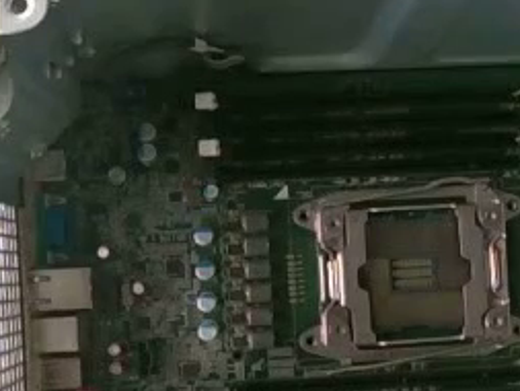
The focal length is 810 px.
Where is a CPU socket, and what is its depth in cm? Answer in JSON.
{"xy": [412, 282], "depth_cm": 35.9}
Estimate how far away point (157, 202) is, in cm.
36.0
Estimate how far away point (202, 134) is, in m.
0.35
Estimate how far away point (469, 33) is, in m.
0.32
